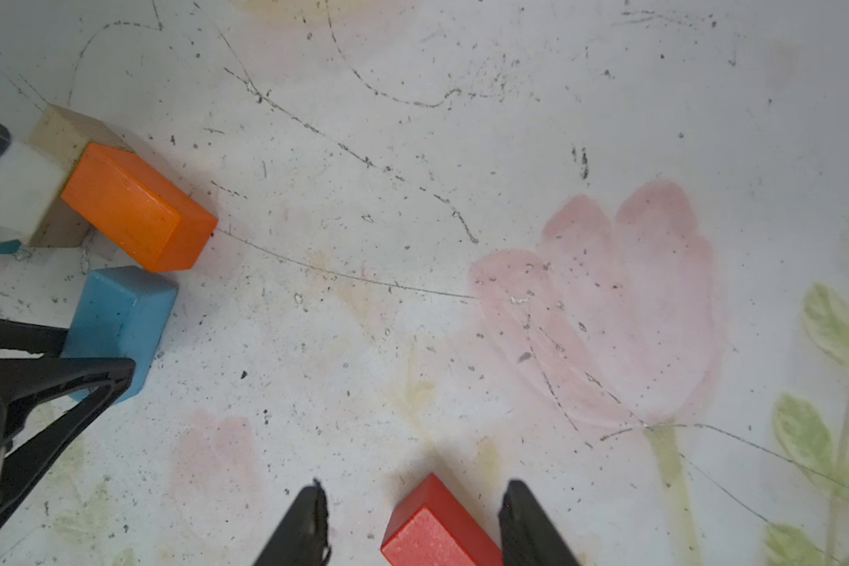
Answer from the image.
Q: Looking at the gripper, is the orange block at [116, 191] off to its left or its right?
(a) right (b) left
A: b
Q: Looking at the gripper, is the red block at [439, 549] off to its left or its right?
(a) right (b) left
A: a
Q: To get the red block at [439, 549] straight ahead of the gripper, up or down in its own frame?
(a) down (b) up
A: a
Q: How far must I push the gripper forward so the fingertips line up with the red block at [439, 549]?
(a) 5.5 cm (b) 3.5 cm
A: a
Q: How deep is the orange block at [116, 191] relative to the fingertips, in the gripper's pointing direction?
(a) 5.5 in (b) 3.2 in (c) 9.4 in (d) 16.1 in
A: a
